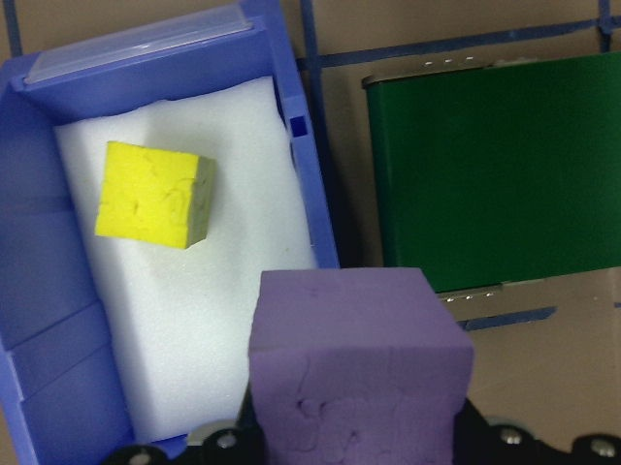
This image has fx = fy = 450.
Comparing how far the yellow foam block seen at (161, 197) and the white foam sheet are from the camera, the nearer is the yellow foam block.
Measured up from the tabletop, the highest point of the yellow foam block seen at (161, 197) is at 9 centimeters.
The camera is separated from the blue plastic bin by 28 centimeters.
